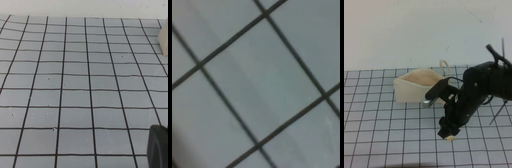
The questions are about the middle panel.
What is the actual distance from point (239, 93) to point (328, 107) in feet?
0.153

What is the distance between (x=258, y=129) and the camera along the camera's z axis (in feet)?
0.627

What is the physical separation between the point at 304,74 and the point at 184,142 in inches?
2.85

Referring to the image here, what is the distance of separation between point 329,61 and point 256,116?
4.7 cm

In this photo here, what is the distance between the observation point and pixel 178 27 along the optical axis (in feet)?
0.635

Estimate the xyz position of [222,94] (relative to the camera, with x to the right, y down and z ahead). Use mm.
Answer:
(-18, 6, 194)

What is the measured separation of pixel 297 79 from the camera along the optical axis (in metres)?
0.188

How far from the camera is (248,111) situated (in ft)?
0.628

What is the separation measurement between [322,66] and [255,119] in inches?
1.73

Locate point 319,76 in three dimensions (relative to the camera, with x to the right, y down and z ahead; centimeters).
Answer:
(3.2, -0.4, 18.6)

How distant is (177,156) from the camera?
0.197m

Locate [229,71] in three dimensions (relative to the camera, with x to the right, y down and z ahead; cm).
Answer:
(-1.4, -0.6, 19.2)

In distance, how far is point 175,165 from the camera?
0.198 m

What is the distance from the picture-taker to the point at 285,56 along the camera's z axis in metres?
0.188

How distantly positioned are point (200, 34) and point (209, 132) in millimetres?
52

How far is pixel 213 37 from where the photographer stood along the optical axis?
0.192 meters

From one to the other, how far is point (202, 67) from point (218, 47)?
0.013 m

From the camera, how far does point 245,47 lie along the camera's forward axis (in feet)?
0.625
